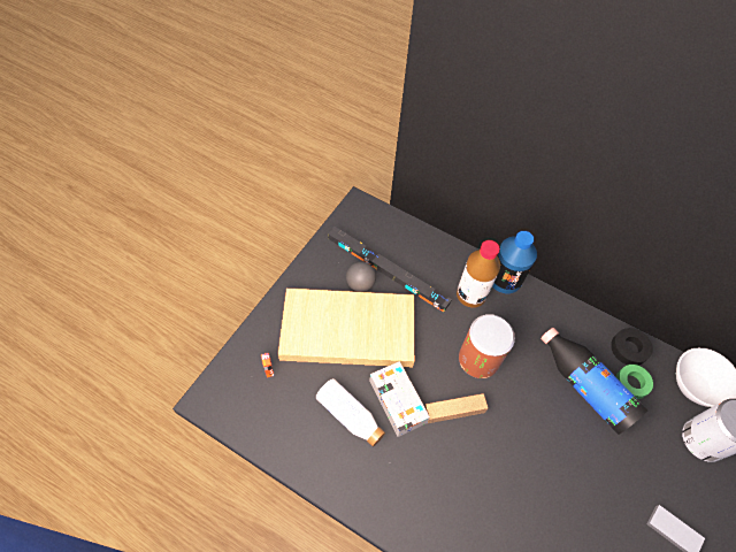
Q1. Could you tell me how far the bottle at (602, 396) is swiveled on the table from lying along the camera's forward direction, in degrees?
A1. ~40 degrees.

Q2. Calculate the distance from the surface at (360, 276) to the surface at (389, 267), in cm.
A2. ~8 centimeters.

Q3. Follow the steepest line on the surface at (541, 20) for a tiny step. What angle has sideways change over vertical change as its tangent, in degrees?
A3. ~0 degrees.

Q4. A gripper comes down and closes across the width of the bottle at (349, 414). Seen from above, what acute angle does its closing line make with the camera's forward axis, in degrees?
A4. ~43 degrees.

